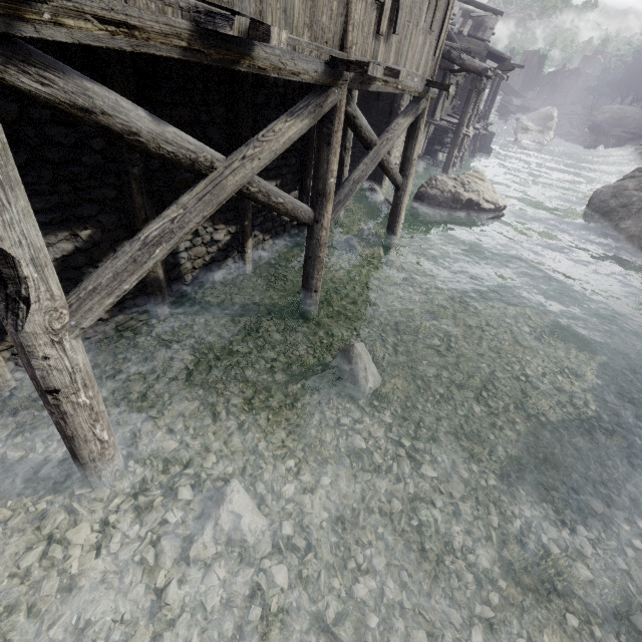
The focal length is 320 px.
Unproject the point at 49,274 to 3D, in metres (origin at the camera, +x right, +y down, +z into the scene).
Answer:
(-2.22, -0.38, 2.62)

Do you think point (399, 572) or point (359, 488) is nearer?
point (399, 572)

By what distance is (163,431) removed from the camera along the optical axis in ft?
15.6

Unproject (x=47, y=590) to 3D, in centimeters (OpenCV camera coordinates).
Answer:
(-277, 273, 326)

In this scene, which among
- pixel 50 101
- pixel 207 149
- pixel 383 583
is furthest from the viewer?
pixel 383 583

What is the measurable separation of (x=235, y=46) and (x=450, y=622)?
21.5 ft

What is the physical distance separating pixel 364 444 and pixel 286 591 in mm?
2182

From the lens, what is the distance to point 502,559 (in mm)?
4266

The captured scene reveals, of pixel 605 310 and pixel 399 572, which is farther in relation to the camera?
pixel 605 310

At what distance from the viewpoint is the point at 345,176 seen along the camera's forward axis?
34.8ft

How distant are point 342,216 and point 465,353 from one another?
21.9ft

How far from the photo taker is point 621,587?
13.9 ft

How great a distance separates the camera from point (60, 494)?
3.93 metres

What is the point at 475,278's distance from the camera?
34.3ft

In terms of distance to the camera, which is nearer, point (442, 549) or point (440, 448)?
point (442, 549)

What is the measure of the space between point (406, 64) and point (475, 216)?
27.5 feet

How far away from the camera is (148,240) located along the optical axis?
10.8 feet

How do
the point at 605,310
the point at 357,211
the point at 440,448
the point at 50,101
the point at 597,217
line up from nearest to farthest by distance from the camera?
the point at 50,101 < the point at 440,448 < the point at 605,310 < the point at 357,211 < the point at 597,217

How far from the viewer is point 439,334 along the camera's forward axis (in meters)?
7.86

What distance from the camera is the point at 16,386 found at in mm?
4816

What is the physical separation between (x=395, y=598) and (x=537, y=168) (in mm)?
33256

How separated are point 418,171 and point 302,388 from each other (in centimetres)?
1766

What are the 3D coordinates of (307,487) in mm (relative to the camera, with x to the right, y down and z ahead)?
(-192, 2358, 4559)
